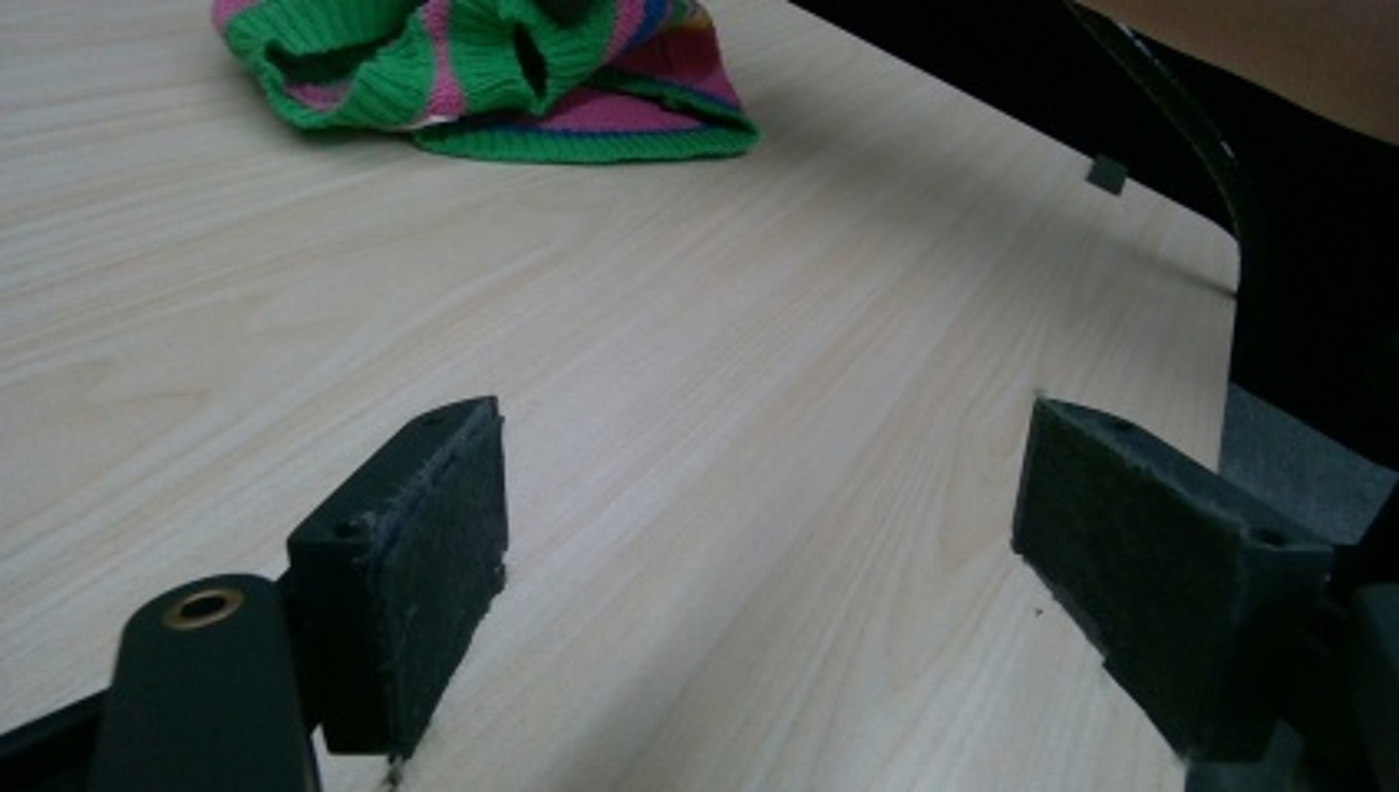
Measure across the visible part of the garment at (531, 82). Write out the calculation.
Actual size ≈ 20.2 cm
Opposite edges: (255, 82), (730, 82)
Apparent size = 730 - 255 = 475 px
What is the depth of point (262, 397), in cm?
17.3
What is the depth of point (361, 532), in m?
0.066
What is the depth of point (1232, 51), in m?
0.269
